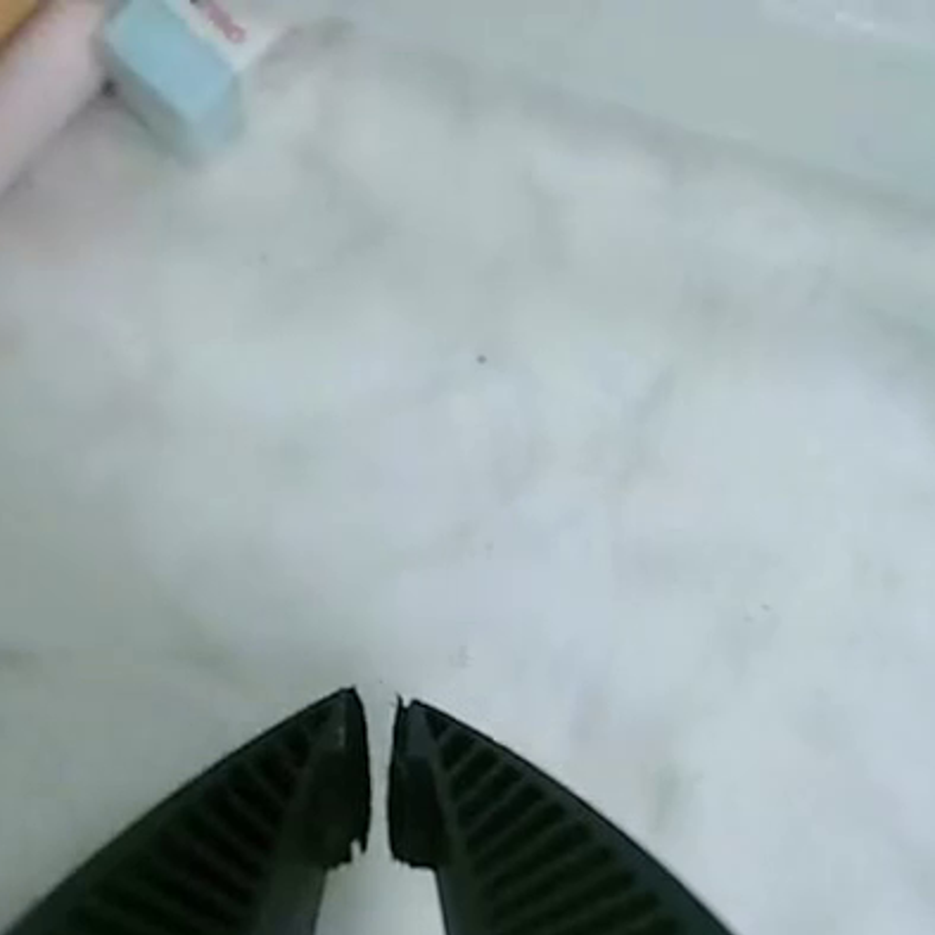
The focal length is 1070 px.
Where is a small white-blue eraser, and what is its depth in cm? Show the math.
Location: (176, 60)
Endpoints: (103, 41), (240, 94)
Size in pixels = sqrt((240 - 103)**2 + (94 - 41)**2) = 147 px
Real size ~ 1.7 cm
Depth = focal length * real size / size in pixels = 1070 * 1.7 / 147 = 12.4 cm
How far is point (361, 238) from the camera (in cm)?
14.4
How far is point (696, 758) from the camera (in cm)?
13.7
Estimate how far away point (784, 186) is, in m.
0.146
